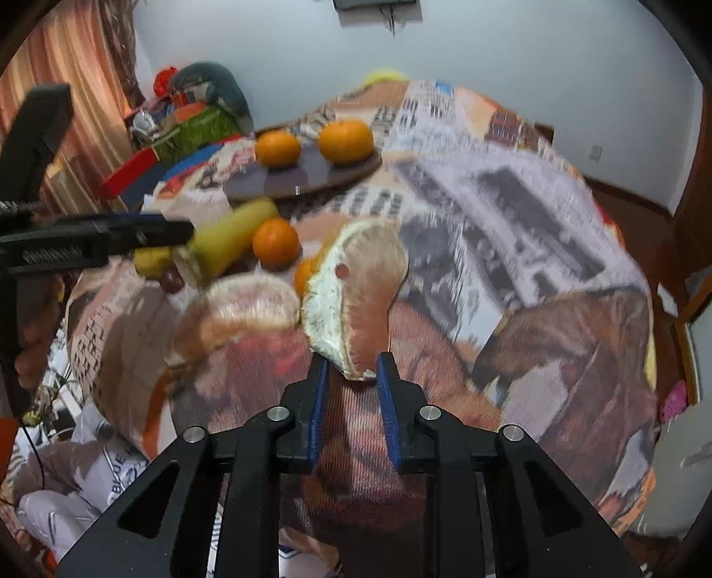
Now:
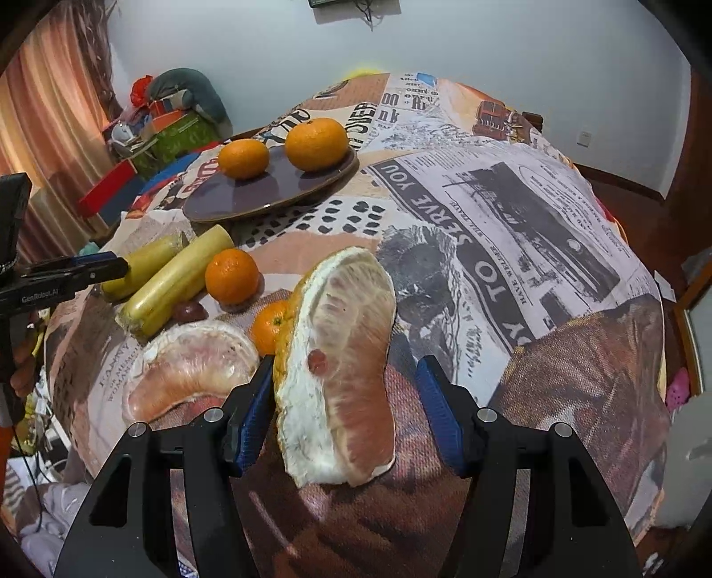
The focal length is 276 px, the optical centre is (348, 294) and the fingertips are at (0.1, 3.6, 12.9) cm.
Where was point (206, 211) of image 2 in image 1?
[245, 192]
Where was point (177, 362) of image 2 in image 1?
[226, 307]
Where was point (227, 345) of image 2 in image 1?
[274, 293]
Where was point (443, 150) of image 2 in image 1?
[455, 155]
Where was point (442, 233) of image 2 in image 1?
[451, 220]
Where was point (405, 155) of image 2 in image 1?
[422, 157]
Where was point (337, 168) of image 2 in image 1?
[363, 164]
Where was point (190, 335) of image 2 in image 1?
[240, 284]
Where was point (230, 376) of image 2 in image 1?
[274, 317]
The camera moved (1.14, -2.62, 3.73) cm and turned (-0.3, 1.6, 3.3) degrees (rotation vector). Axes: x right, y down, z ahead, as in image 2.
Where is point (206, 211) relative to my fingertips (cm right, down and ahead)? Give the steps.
Same point in image 1: (245, 192)
Lens distortion: too large to triangulate
Estimated depth ≈ 24.9 cm
Right of the camera ≈ -14.7 cm
Down from the camera ≈ -8.6 cm
Offset = (right, down, depth) - fingertips = (-14.7, -8.6, 24.9) - (0.1, 3.6, 12.9) = (-14.8, -12.2, 12.0) cm
Between the fingers? no
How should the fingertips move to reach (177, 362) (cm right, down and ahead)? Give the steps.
Same point in image 1: (226, 307)
Lens distortion: too large to triangulate
Estimated depth ≈ 13.1 cm
Right of the camera ≈ -9.7 cm
Down from the camera ≈ 3.8 cm
Offset = (right, down, depth) - fingertips = (-9.7, 3.8, 13.1) - (0.1, 3.6, 12.9) = (-9.8, 0.2, 0.2) cm
Between the fingers? no
